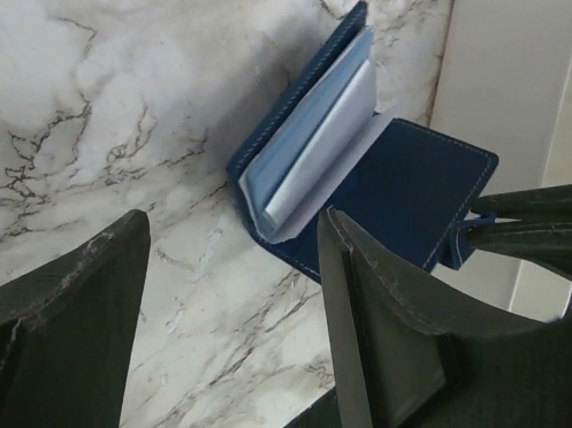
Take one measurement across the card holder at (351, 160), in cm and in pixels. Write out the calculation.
Physical size: about 9.9 cm
Edge pixels: (281, 98), (469, 251)
Size in pixels = sqrt((469 - 281)^2 + (251 - 98)^2) = 242 px
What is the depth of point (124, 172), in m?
0.203
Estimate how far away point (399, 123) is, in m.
0.247
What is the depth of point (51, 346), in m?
0.075
